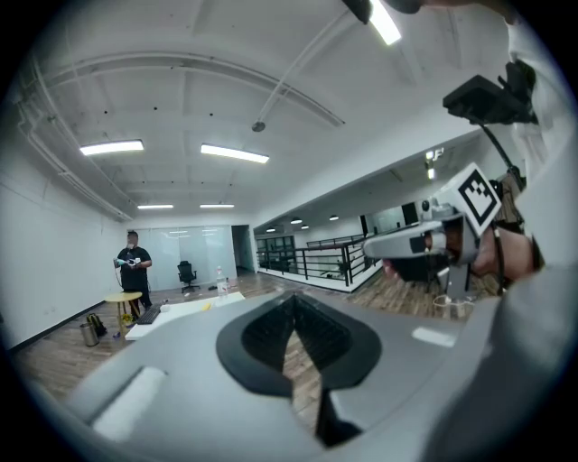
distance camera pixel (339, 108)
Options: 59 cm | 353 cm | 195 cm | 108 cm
195 cm
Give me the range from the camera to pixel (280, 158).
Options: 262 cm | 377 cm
377 cm
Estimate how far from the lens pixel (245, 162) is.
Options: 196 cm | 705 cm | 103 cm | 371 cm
371 cm
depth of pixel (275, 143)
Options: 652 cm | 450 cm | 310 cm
310 cm
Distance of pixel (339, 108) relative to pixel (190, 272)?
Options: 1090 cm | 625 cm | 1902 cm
625 cm
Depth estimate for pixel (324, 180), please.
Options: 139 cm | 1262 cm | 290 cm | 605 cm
290 cm
